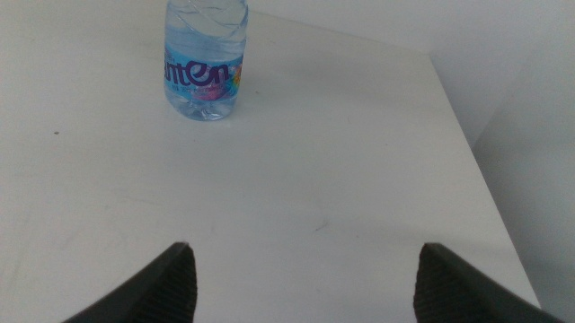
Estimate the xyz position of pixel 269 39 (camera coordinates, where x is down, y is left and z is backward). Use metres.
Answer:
(-0.155, 0.023, -0.523)

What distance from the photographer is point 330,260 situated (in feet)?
0.936

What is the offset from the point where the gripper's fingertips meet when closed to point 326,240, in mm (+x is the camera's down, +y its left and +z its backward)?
(27, -22, -180)

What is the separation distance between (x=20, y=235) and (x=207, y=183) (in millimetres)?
123

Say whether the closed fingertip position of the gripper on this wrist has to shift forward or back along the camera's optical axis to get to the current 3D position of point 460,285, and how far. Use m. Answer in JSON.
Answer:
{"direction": "back", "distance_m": 0.027}

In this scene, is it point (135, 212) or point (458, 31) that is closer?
point (135, 212)

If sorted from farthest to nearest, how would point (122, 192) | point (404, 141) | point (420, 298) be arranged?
point (404, 141)
point (122, 192)
point (420, 298)

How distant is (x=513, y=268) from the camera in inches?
12.58

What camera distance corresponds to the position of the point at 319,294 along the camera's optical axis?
0.864 ft

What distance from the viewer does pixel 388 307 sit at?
268mm

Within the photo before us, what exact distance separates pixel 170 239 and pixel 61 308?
0.071 metres

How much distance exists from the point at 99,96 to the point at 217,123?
0.106 metres

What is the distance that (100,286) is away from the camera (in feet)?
0.772

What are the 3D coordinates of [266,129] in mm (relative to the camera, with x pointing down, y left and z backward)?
(-29, 20, -381)

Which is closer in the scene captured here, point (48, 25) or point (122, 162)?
point (122, 162)

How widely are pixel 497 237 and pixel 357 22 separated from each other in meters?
0.371

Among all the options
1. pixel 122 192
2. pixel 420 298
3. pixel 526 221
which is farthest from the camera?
pixel 526 221

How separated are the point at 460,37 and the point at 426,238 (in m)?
0.386

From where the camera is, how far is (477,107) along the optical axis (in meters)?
0.658

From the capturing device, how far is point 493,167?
62.2 cm

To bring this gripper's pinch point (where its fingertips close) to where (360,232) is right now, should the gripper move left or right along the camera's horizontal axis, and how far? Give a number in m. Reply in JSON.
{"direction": "right", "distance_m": 0.049}

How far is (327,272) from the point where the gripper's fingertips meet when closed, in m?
0.167

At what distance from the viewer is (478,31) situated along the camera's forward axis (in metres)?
0.584

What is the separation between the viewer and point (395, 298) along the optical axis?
274 mm

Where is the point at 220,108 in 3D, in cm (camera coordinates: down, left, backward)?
(-4.8, 6.1, -36.9)

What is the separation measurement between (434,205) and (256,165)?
15.8 cm

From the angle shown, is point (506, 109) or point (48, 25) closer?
point (48, 25)
